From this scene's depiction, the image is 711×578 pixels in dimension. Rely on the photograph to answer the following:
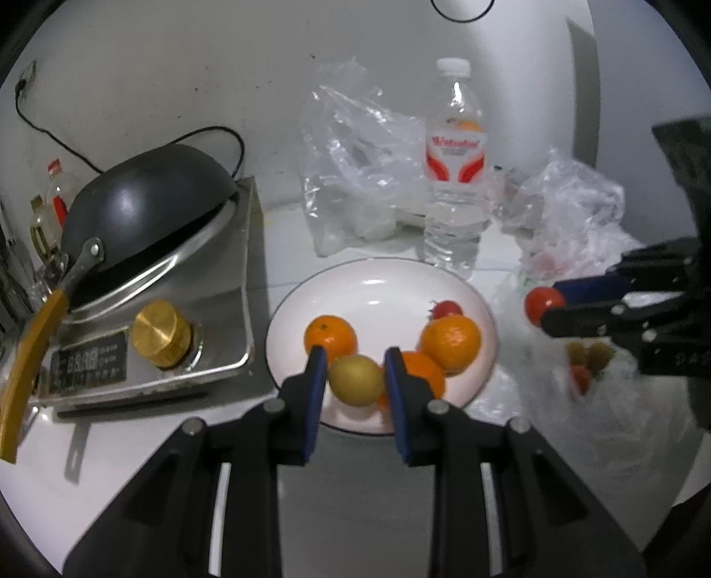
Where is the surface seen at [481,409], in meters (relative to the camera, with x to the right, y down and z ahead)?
(0.090, 0.086, 0.163)

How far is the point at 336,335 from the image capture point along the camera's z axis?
0.19 m

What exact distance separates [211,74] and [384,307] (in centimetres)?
51.1

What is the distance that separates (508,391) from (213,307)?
0.22 meters

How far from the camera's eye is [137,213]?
21.0 cm

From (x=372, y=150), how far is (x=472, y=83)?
463mm

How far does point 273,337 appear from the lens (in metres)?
0.20

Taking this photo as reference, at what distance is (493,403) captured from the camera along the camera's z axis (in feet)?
0.54

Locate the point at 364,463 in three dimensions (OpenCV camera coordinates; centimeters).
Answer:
(0.7, 11.2, 14.7)

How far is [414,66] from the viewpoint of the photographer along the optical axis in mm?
417

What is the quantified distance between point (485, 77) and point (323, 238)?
57.7 cm

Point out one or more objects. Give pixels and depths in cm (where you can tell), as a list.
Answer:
- tomato (543,303): 13.2 cm
- white plate (368,284): 26.4 cm
- water bottle (453,169)
- induction cooker (147,337): 12.4 cm
- yellow-green fruit (356,378): 11.2 cm
- upturned black wok (147,200): 21.8 cm

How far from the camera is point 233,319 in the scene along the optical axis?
0.16 meters

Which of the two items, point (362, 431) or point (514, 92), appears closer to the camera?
point (362, 431)

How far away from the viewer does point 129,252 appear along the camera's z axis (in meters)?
0.20

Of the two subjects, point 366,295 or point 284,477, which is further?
point 366,295

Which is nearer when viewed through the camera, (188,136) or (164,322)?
(164,322)

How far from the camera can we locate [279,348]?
0.20 m
